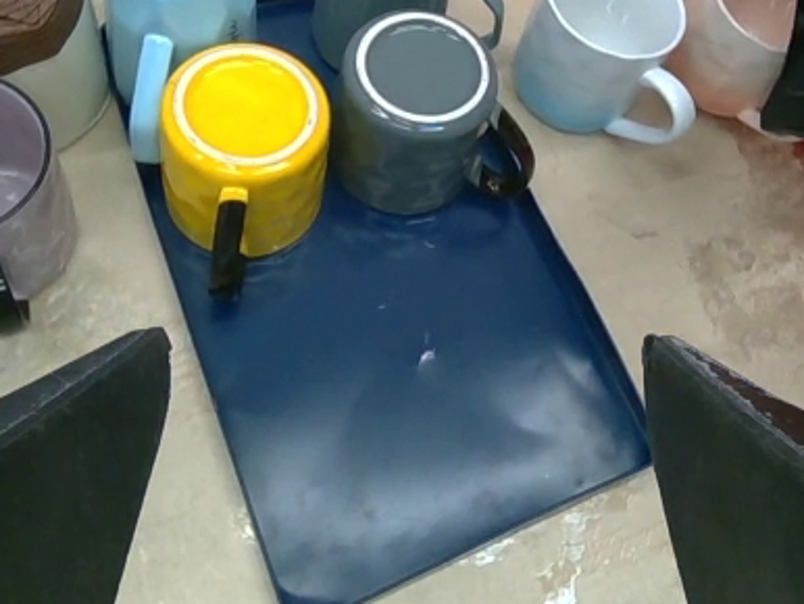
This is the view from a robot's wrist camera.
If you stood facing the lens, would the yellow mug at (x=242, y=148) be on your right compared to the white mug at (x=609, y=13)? Yes.
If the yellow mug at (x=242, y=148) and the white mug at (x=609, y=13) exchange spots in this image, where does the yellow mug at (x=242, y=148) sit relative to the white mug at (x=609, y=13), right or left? Right.
